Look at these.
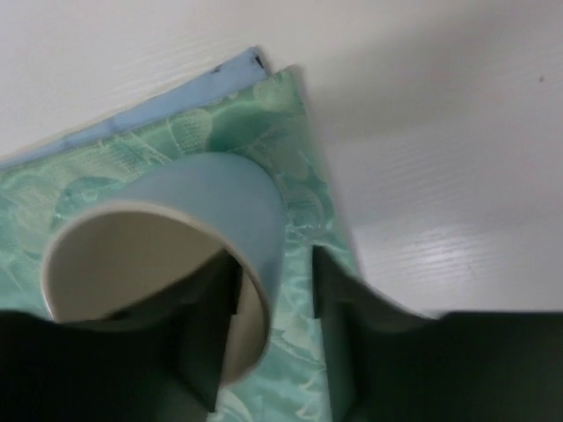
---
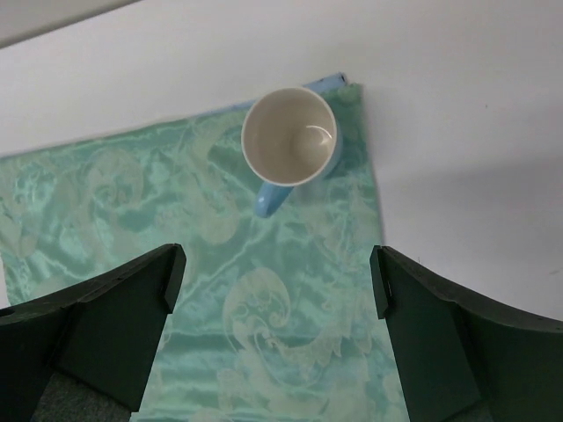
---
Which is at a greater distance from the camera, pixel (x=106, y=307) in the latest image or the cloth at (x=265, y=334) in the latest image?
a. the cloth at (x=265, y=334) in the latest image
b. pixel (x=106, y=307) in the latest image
a
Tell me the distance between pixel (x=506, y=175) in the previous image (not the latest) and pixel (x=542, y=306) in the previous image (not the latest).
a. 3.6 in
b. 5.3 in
a
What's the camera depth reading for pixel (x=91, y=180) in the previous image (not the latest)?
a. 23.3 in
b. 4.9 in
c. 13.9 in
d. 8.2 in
d
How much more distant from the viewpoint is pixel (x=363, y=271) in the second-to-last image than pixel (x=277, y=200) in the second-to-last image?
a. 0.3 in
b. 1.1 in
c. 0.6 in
b
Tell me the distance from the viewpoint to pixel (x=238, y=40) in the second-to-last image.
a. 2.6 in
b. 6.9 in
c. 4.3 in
b
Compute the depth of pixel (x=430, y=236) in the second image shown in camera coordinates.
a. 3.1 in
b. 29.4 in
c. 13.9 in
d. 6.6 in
c
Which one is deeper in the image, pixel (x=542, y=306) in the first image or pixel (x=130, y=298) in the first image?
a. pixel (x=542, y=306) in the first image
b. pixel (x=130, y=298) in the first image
a
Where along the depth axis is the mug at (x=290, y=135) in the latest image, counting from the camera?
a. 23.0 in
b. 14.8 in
b
